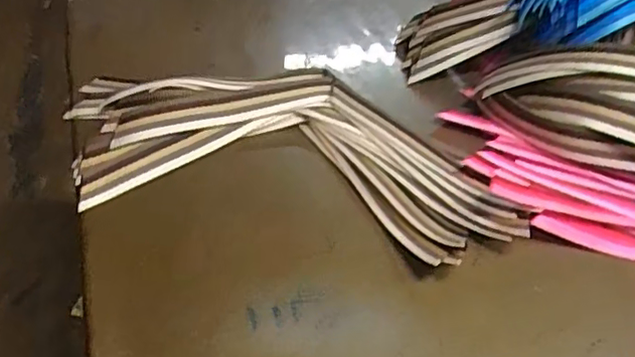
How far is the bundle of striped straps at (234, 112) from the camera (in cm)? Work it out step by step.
Edge pixels: (76, 156), (528, 228)
True span: about 36.8 cm
Apparent span = sqrt((528 - 76)^2 + (228 - 156)^2) = 458 px
Focal length: about 590 px
Distance from the camera = focal length * true span / apparent span = 590 * 36.8 / 458 = 47.4 cm
